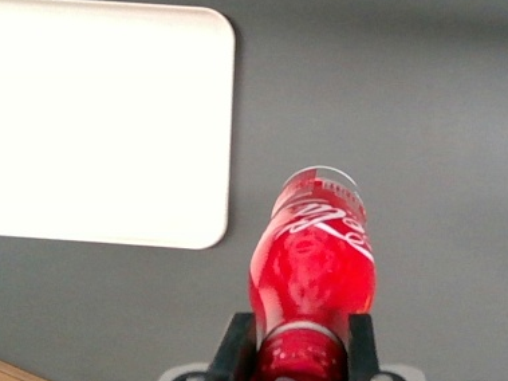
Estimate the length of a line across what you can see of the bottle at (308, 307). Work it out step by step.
True size ≈ 4.1 cm
Opposite edges: (252, 307), (369, 307)
Apparent size = 369 − 252 = 117 px
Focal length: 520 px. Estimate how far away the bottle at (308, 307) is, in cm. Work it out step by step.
Depth = focal length × true size / apparent size = 520 × 4.1 / 117 = 18.2 cm
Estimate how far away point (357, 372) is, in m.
0.12
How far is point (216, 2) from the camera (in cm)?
55.5
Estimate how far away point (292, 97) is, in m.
0.57
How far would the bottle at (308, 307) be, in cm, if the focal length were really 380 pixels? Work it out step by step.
Depth = focal length × true size / apparent size = 380 × 4.1 / 117 = 13.3 cm
